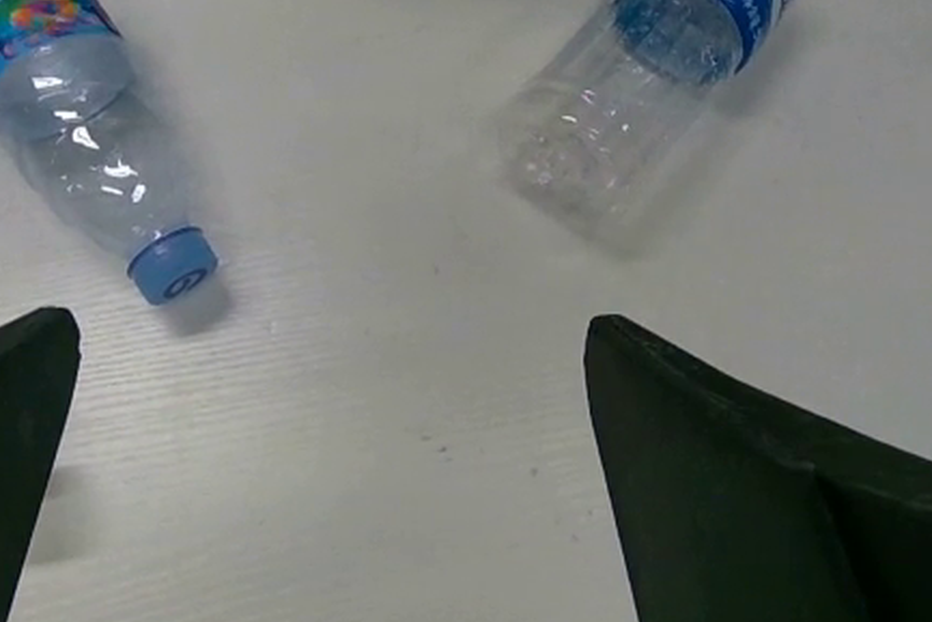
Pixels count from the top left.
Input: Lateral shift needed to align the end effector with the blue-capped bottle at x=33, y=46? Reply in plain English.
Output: Estimate: 0.119 meters to the left.
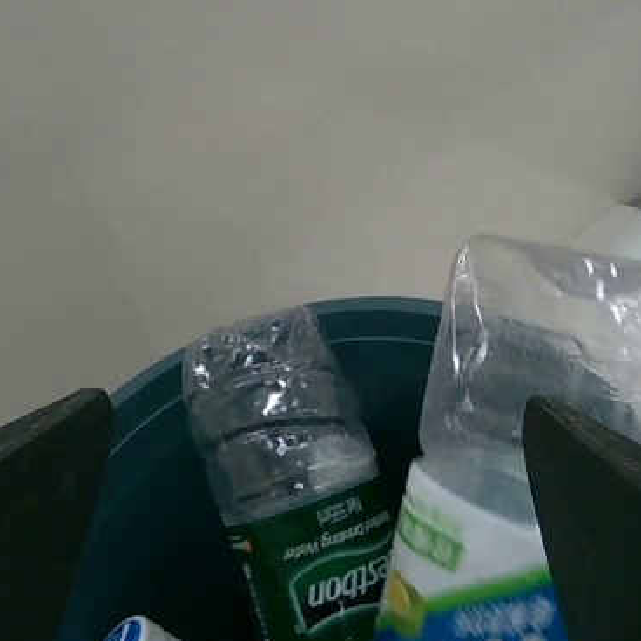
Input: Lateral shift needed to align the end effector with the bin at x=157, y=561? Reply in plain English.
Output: Estimate: 0.074 meters to the left.
